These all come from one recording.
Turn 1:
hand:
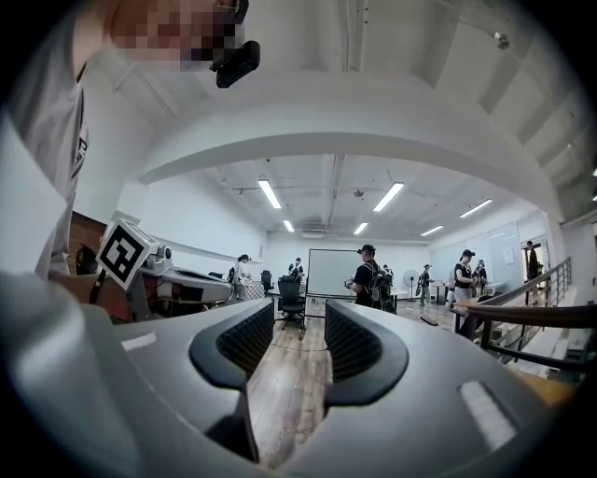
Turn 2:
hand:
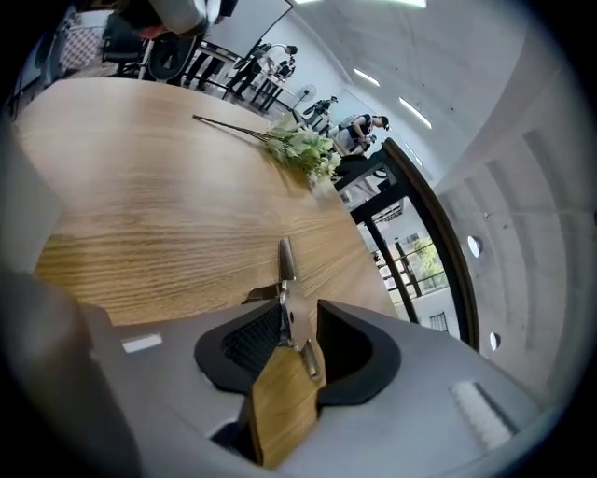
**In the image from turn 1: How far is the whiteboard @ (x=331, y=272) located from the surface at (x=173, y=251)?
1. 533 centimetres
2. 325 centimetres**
2

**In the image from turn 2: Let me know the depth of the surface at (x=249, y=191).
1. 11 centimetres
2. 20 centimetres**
2

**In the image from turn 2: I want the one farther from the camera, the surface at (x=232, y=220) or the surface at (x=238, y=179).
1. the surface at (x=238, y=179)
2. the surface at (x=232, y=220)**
1

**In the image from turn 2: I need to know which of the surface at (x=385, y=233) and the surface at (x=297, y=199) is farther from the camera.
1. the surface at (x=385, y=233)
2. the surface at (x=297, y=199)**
1

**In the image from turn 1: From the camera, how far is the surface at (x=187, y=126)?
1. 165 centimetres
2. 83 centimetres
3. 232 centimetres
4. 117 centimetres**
4

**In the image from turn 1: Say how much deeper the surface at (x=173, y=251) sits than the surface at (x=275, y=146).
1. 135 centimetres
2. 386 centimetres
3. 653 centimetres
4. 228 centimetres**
1

